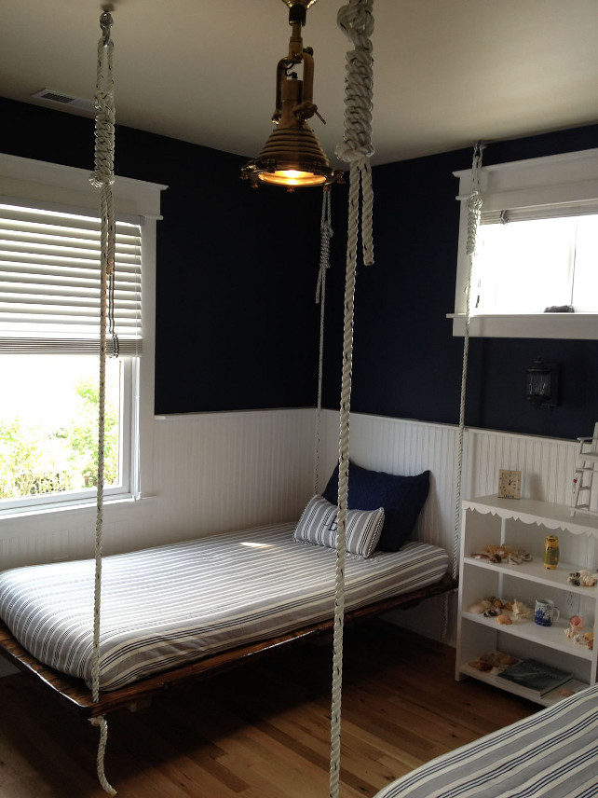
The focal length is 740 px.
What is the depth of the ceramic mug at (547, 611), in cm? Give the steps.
Edges: (546, 599), (546, 627)
Actual span ~ 13.4 cm
Span in pixels = 627 - 599 = 28 px
Depth = focal length * actual span / span in pixels = 740 * 13.4 / 28 = 354.1 cm
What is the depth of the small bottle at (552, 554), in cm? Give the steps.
Edges: (552, 535), (550, 569)
Actual span ~ 16.7 cm
Span in pixels = sqrt((552 - 550)**2 + (569 - 535)**2) = 34 px
Depth = focal length * actual span / span in pixels = 740 * 16.7 / 34 = 363.5 cm
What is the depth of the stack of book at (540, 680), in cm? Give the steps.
Edges: (497, 674), (573, 678)
Actual span ~ 37.3 cm
Span in pixels = sqrt((573 - 497)**2 + (678 - 674)**2) = 76 px
Depth = focal length * actual span / span in pixels = 740 * 37.3 / 76 = 363.2 cm
